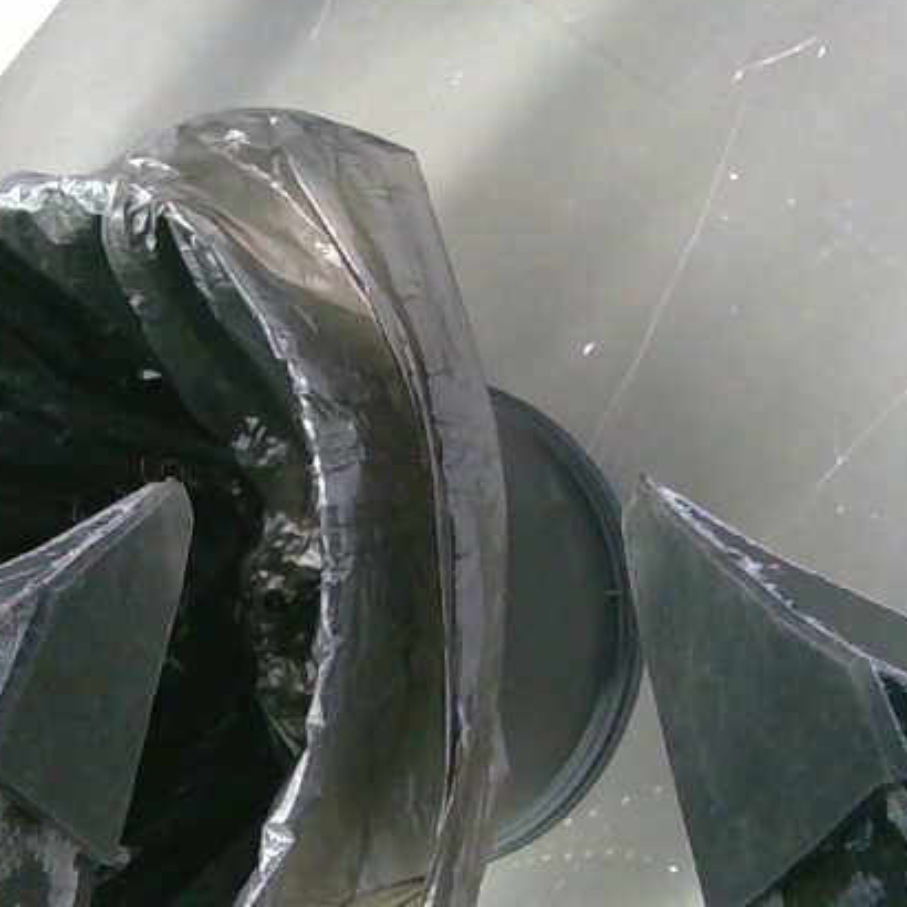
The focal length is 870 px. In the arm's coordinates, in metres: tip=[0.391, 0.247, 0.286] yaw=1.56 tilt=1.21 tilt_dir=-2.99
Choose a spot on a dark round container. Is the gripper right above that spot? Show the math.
Dark round container: pixel (571, 675)
Spot straight below the gripper: (499, 537)
Gap right in the image ≈ -0.037 m (measured parallel to the ground, though from here the point appears right of the landing spot)
Gap up in the image ≈ -0.033 m
Image right, in the arm's axes = (cos(yaw), sin(yaw)) = (cos(1.56), sin(1.56)) = (0.011, 1.000)
Image up, in the arm's axes = (-sin(yaw), cos(yaw)) = (-1.000, 0.011)
Move = gap right × image right + gap up × image up = -0.037 × (0.011, 1.000) + (-0.033) × (-1.000, 0.011) = (0.033, -0.037) m
Goal = tip + move = (0.391, 0.247) + (0.033, -0.037) = (0.424, 0.210) m
Length of the move = √(0.033² + (-0.037)²) = 0.050 m
Lined up (within 0.02 m)? 0.050 ≥ 0.02, so no
